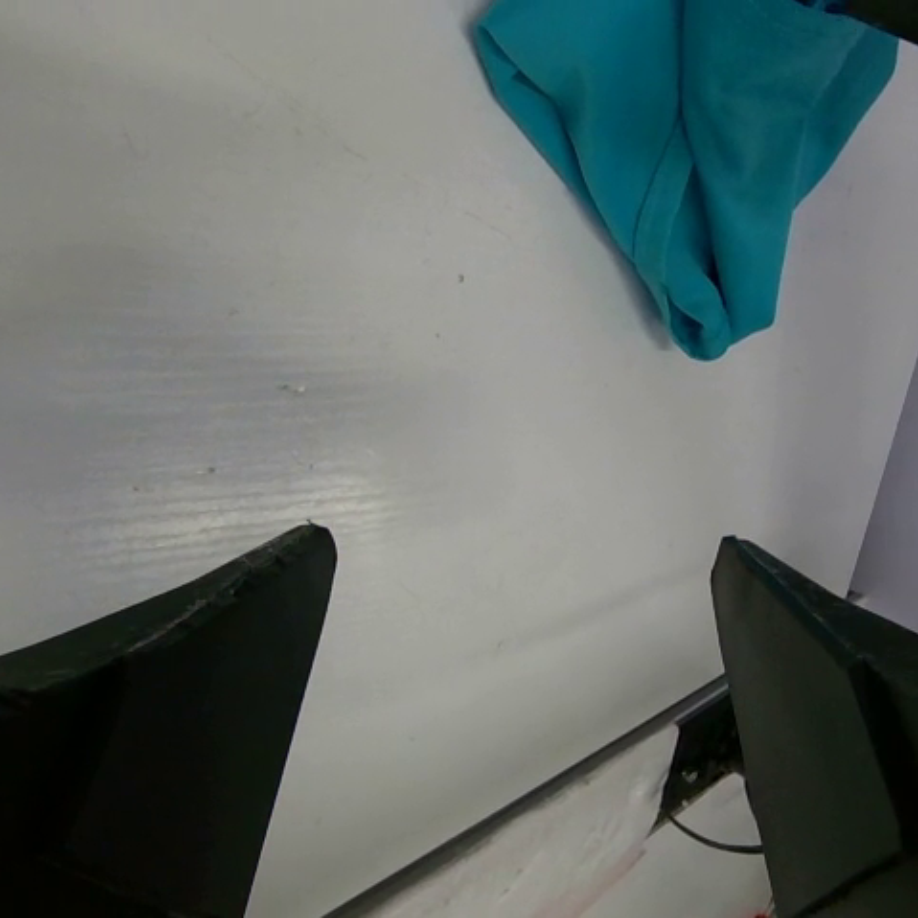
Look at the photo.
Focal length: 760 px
The teal cloth at <696, 114> — depth?
Answer:
298 mm
On which side, left or right, of the fingers is the teal cloth at <696, 114>?
Answer:
right
